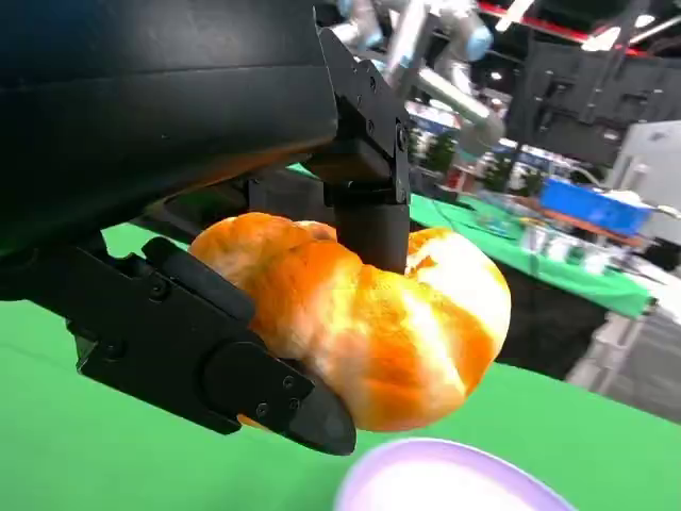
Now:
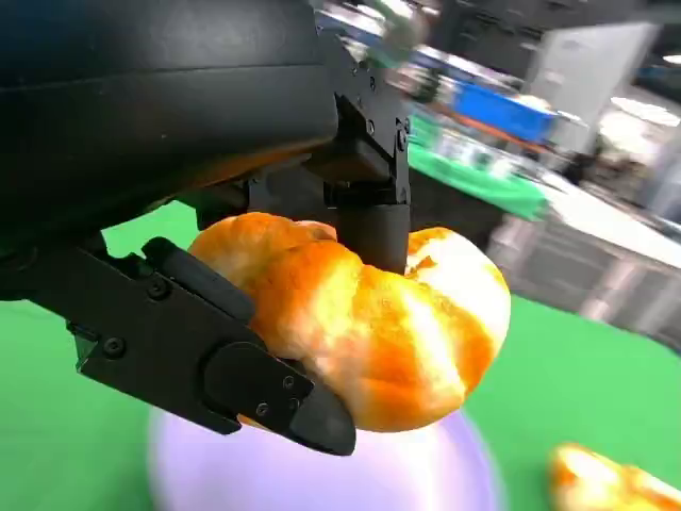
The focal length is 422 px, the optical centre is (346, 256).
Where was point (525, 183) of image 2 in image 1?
[624, 278]
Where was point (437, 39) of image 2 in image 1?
[516, 133]
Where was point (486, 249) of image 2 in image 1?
[584, 347]
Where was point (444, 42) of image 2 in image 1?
[524, 135]
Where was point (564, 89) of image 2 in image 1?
[653, 180]
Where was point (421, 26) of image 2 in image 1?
[502, 124]
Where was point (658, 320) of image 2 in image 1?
out of view
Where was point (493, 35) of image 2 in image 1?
[571, 127]
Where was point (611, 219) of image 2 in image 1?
out of view
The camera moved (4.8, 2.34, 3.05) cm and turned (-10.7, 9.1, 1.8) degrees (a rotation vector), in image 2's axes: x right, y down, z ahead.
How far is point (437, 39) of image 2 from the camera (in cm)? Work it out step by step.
In image 1: (516, 133)
Lens distortion: small
With the camera's turn undone = (516, 133) rotated by (10.7, -9.1, -1.8) degrees = (446, 46)
Parallax in x = 446 - 437 = 9 px, too small to triangulate
Estimated depth ≈ 209.7 cm
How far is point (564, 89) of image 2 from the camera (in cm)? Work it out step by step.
In image 1: (653, 180)
Lens distortion: small
With the camera's turn undone = (653, 180) rotated by (10.7, -9.1, -1.8) degrees = (569, 98)
Parallax in y = 98 - 89 = 9 px, too small to triangulate
Estimated depth ≈ 126.8 cm
